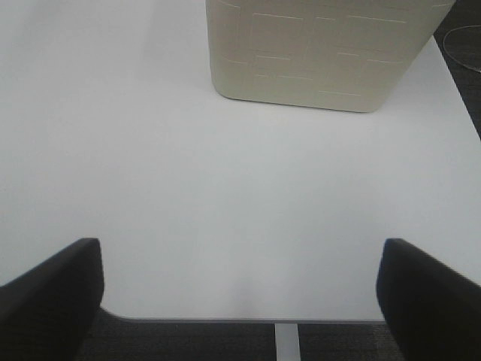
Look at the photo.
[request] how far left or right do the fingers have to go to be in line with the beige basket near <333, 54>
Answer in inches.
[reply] right 3.6
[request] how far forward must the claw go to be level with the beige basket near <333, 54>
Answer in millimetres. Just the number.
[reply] 264
